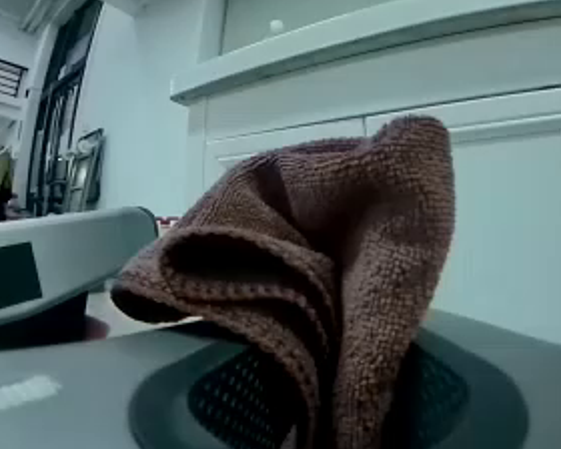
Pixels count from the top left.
point (235, 333) camera depth ... 93 mm.
Distance (point (249, 127), the cabinet seen at (527, 187)) ... 413 mm.
point (307, 9) or the cabinet seen at (527, 187) farther away ... Point (307, 9).
point (71, 115) z-depth ... 3807 mm.
depth offset point (81, 33) relative to point (75, 201) ... 891 mm.
point (509, 261) z distance from camera ... 290 mm.
